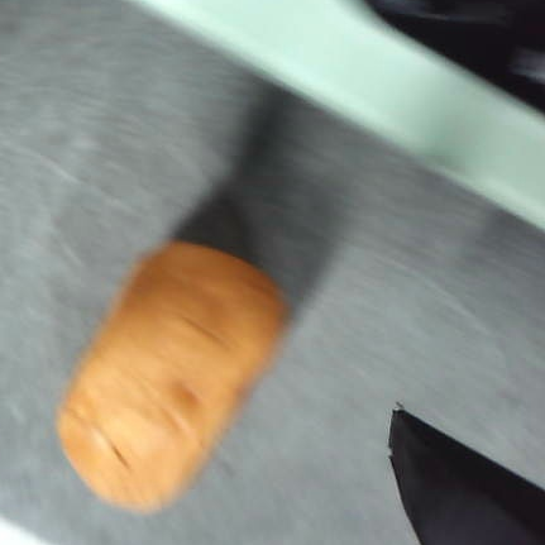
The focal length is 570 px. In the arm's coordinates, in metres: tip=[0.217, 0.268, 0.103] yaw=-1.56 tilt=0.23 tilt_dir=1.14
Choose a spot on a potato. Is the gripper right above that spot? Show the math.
Potato: at (171, 371)
Spot straight below the gripper: (219, 376)
Error right in the image ≈ -0.012 m
Error up in the image ≈ 0.000 m
Image right, in the arm's axes = (cos(yaw), sin(yaw)) = (cos(-1.56), sin(-1.56)) = (0.011, -1.000)
Image up, in the arm's axes = (-sin(yaw), cos(yaw)) = (1.000, 0.011)
Move = error right × image right + error up × image up = -0.012 × (0.011, -1.000) + 0.000 × (1.000, 0.011) = (0.000, 0.012) m
Target = tip + move = (0.217, 0.268) + (0.000, 0.012) = (0.217, 0.280) m
Distance to move = √(0.000² + 0.012²) = 0.012 m
Lined up (within 0.02 m)? 0.012 < 0.02, so yes
